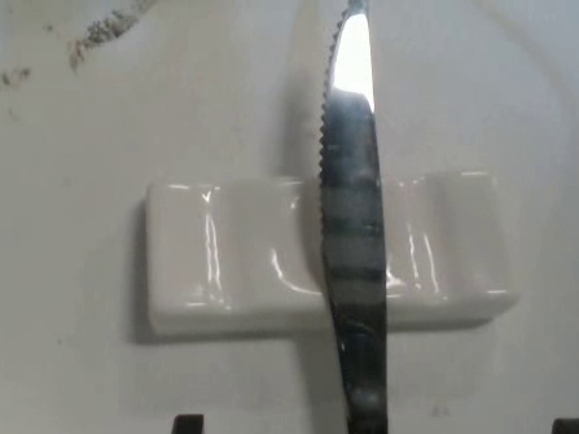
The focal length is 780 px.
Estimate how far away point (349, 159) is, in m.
0.21
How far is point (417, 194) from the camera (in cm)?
21.3
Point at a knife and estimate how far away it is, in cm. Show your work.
Pixel: (351, 182)
Edge pixels: (327, 283), (385, 279)
Apparent size = sqrt((385 - 327)^2 + (283 - 279)^2) = 58 px
Actual size ≈ 1.5 cm
Depth = focal length * actual size / apparent size = 780 * 1.5 / 58 = 20.2 cm
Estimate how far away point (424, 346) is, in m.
0.22
